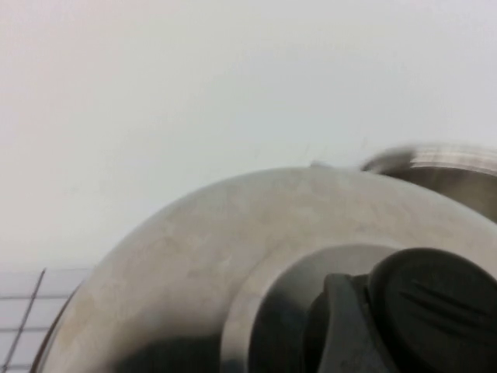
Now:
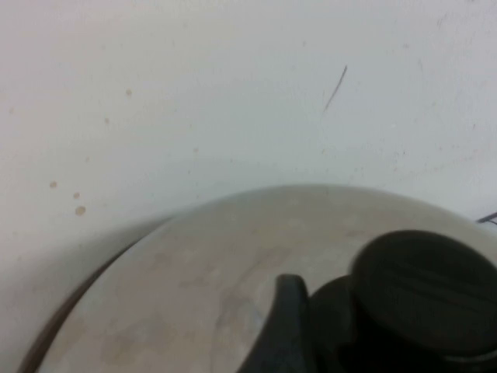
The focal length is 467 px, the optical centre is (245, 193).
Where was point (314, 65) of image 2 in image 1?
[479, 114]
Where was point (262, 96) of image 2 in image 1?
[450, 125]
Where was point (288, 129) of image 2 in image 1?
[461, 145]
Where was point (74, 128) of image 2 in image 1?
[366, 125]
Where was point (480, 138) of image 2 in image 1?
out of view
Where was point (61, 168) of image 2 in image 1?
[356, 141]
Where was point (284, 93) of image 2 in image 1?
[462, 126]
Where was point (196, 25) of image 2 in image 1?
[426, 88]
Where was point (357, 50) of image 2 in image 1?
out of view
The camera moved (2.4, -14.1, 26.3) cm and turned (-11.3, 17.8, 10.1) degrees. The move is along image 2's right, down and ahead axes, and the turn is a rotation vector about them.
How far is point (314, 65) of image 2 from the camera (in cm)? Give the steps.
In image 1: (479, 114)
Lens distortion: small
Corrected for the turn = (479, 114) rotated by (11.3, -17.8, -10.1) degrees = (302, 0)
Disparity in y = 0 − 65 = -65 px
Pixels from centre = 0 − 193 = -193 px
Depth = (focal length × move down − pixels from centre × move ahead) ÷ disparity = (467 × (-14.1) − (-193) × 26.3) ÷ (-65) = (-6584.7 − (-5075.9)) ÷ (-65) = -1508.8 ÷ (-65) = 23.2 cm
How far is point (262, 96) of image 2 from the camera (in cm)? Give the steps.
In image 1: (450, 125)
Lens distortion: small
Corrected for the turn = (450, 125) rotated by (11.3, -17.8, -10.1) degrees = (278, 14)
Disparity in y = 14 − 96 = -82 px
Pixels from centre = 14 − 193 = -179 px
Depth = (focal length × move down − pixels from centre × move ahead) ÷ disparity = (467 × (-14.1) − (-179) × 26.3) ÷ (-82) = (-6584.7 − (-4707.7)) ÷ (-82) = -1877 ÷ (-82) = 22.9 cm
